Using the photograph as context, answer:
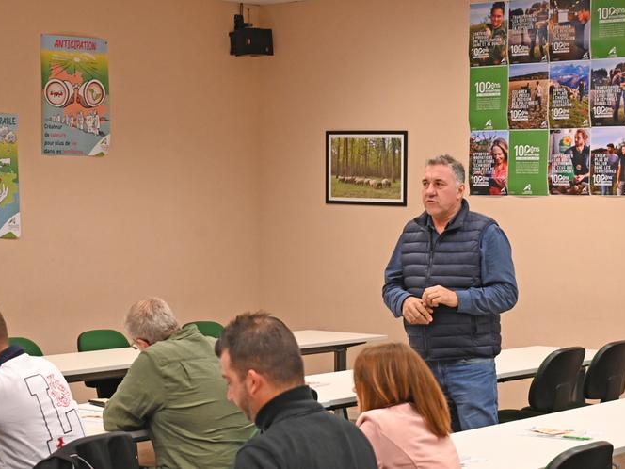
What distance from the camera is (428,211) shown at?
4.49 meters

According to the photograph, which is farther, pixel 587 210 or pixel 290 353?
pixel 587 210

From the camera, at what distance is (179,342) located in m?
4.16

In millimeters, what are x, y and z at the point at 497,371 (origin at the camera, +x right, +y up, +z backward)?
(995, -737, -5688)

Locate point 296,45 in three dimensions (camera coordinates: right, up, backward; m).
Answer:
(-0.13, 1.50, -8.42)

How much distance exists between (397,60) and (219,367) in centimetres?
420

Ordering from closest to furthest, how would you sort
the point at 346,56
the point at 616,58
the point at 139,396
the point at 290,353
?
the point at 290,353 < the point at 139,396 < the point at 616,58 < the point at 346,56

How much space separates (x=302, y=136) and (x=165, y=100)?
44.7 inches

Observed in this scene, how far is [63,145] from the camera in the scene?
7412mm

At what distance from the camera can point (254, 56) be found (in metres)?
8.54

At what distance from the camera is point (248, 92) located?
8.59 meters

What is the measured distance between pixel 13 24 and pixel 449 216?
3931 millimetres

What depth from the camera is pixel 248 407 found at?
7.36 feet

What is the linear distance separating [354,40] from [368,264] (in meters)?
1.70

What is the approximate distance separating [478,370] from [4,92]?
13.6 ft

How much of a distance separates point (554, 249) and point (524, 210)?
343mm

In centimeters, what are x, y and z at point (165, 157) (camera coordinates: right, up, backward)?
(-111, 58, -803)

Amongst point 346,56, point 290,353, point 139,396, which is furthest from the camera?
point 346,56

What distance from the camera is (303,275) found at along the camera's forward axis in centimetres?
845

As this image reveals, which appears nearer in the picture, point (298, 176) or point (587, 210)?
point (587, 210)

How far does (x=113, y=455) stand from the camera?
346 centimetres

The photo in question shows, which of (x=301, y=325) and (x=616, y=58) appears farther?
(x=301, y=325)

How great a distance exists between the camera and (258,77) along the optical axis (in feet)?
28.4
